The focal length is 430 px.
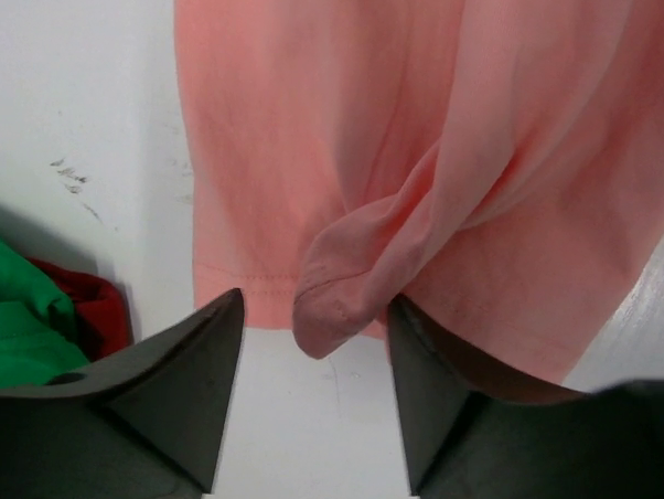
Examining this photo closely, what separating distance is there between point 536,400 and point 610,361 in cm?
12.5

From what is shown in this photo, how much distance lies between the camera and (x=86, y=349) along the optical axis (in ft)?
0.766

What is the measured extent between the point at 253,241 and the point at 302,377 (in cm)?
7.9

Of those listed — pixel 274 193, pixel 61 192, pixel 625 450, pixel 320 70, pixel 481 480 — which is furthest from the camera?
pixel 61 192

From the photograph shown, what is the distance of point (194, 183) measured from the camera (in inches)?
7.74

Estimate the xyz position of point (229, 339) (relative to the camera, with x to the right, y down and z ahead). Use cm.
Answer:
(-3.1, 2.7, 13.0)

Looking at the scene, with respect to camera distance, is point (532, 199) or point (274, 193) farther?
point (274, 193)

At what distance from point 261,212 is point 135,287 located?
10.9 cm

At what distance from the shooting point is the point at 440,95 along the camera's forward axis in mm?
142

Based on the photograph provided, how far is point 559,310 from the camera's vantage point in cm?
14.4

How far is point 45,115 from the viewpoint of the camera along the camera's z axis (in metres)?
0.225

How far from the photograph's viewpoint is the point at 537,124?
0.118m

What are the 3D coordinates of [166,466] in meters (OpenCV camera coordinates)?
(-0.032, 0.041, 0.082)

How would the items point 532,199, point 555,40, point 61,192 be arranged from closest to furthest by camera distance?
point 555,40
point 532,199
point 61,192

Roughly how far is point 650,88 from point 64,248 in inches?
11.33

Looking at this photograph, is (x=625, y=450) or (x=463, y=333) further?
(x=463, y=333)

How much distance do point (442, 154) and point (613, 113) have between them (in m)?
0.053

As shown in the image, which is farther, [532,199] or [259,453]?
[259,453]

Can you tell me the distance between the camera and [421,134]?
0.475ft

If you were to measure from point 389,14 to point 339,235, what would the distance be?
0.074 m

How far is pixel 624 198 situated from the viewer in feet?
0.427

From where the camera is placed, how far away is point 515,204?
0.134m

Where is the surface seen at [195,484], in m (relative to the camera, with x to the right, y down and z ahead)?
(-0.031, 0.054, 0.099)
